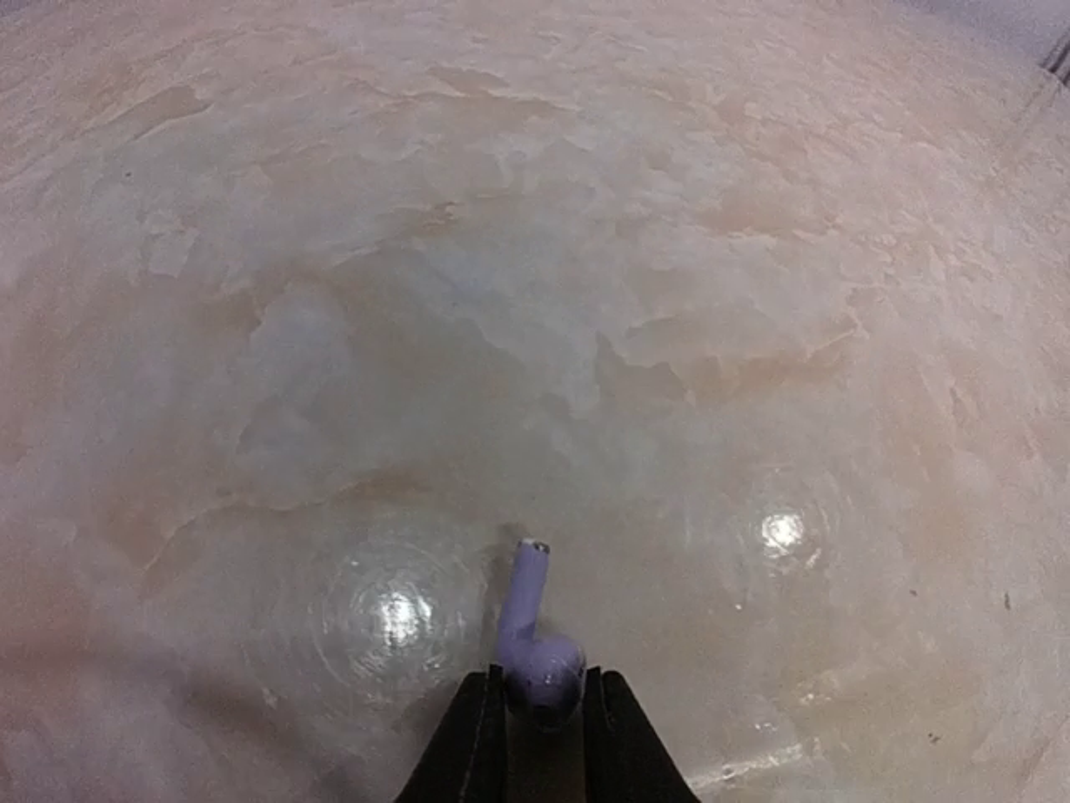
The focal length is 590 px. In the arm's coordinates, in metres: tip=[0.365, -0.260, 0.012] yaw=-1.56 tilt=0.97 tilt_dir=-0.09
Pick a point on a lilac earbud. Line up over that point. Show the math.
Lilac earbud: pixel (535, 643)
Spot straight below the gripper: (544, 695)
Error right in the picture ≈ -0.002 m
Error up in the picture ≈ 0.009 m
Picture right, in the arm's axes = (cos(yaw), sin(yaw)) = (cos(-1.56), sin(-1.56)) = (0.011, -1.000)
Picture up, in the arm's axes = (-sin(yaw), cos(yaw)) = (1.000, 0.011)
Move = error right × picture right + error up × picture up = -0.002 × (0.011, -1.000) + 0.009 × (1.000, 0.011) = (0.009, 0.002) m
New position = tip + move = (0.365, -0.260) + (0.009, 0.002) = (0.374, -0.258) m
Length of the move = √(0.009² + 0.002²) = 0.009 m
Lined up before moving (within 0.02 m)? 0.009 < 0.02, so yes
